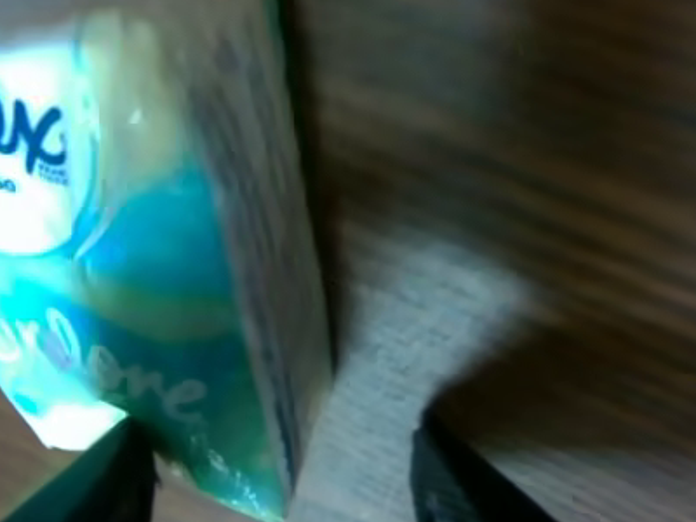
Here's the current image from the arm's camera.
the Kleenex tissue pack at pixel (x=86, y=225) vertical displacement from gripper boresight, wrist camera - Up: 1.8 inches.
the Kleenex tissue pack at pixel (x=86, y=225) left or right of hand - Left.
